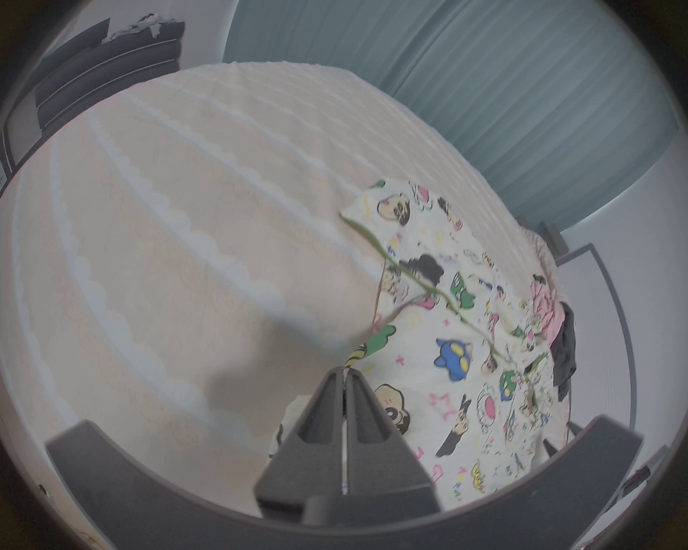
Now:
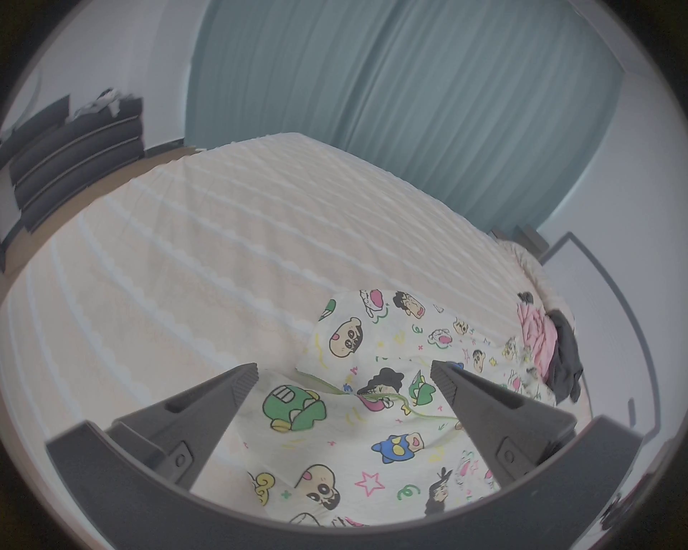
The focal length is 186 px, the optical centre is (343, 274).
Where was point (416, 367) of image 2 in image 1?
[455, 269]
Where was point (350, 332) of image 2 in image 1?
[399, 205]
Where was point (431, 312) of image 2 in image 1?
[467, 231]
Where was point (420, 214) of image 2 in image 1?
[458, 167]
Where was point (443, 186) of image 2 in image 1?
[481, 158]
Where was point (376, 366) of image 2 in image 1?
[419, 250]
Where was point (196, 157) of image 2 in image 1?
[247, 63]
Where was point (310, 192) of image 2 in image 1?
[360, 110]
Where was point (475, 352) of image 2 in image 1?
[498, 288]
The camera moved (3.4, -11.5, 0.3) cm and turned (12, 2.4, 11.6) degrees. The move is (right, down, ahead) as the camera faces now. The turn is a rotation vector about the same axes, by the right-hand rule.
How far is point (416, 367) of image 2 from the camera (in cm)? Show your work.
Match in image 1: (455, 269)
Lens distortion: too large to triangulate
Depth by eye ≈ 22.0 cm
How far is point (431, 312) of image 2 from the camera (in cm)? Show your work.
Match in image 1: (467, 231)
Lens distortion: too large to triangulate
Depth by eye ≈ 28.9 cm
